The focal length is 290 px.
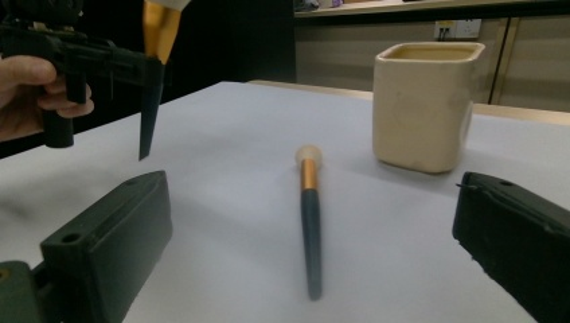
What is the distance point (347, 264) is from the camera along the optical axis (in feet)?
0.667

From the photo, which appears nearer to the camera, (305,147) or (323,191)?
(323,191)

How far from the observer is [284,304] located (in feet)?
0.599

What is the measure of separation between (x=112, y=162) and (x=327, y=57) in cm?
152.9

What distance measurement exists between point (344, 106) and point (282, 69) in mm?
1054

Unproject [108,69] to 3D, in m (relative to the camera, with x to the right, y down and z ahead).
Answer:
(-0.144, -0.075, 0.238)

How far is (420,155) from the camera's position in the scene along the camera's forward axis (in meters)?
0.274

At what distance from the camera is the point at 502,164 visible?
0.928 ft

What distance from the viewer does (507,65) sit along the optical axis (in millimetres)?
1214

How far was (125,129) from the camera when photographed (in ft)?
1.655

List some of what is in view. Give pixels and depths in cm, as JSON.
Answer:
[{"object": "small brush", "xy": [309, 202], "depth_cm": 24.5}, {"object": "cup", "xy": [424, 104], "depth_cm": 25.0}]

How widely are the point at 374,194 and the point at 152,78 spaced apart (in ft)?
0.714

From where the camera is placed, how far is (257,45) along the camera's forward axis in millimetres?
1358

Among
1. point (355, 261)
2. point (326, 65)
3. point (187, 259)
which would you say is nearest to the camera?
point (355, 261)

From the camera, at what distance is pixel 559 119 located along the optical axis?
1.267ft

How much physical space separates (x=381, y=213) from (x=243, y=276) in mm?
122

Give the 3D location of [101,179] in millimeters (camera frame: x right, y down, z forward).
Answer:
(-225, 23, 357)

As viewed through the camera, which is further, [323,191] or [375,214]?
[323,191]
